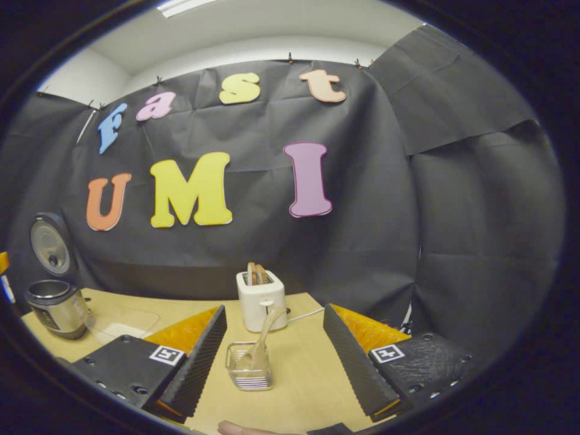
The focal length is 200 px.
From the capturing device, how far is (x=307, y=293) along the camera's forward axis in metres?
0.734

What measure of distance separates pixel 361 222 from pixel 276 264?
366mm

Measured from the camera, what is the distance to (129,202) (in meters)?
0.660

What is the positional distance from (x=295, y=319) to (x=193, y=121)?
0.978 meters

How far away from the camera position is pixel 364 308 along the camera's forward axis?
0.644 meters

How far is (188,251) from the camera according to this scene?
0.663m

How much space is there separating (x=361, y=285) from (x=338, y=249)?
18.5 centimetres

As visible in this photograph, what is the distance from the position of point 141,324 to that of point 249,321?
0.375 metres

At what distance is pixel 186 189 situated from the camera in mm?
687

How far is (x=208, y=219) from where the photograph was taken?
679 mm

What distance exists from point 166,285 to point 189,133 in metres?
0.740

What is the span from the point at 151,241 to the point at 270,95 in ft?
2.942

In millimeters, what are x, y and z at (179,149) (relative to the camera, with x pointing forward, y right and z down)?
(704, -455, -341)

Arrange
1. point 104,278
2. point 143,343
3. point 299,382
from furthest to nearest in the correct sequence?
point 104,278 → point 299,382 → point 143,343

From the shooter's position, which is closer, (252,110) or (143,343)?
(143,343)

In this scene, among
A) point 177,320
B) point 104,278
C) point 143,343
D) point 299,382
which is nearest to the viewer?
point 143,343

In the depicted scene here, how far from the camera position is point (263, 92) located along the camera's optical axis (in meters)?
0.768

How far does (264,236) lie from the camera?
0.691 metres

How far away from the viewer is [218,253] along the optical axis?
672 mm

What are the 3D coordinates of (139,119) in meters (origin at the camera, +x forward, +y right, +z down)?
(0.716, -0.781, -0.638)

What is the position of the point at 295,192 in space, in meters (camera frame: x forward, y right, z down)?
(0.698, 0.022, -0.102)

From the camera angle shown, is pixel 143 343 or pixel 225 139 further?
pixel 225 139

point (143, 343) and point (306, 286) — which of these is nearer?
point (143, 343)
